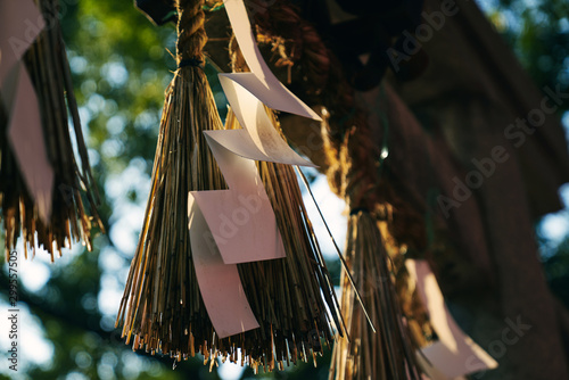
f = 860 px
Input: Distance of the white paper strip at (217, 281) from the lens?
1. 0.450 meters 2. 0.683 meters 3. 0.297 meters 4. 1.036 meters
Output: 4.
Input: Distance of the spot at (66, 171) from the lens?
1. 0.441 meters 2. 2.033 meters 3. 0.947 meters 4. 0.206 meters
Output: 3.
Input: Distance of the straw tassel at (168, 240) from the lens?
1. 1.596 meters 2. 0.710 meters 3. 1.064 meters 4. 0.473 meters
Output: 3.
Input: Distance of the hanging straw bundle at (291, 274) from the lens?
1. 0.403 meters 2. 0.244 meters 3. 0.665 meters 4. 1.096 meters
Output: 4.
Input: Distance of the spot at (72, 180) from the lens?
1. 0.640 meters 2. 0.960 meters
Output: 2.
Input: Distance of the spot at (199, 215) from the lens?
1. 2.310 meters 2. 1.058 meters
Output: 2.
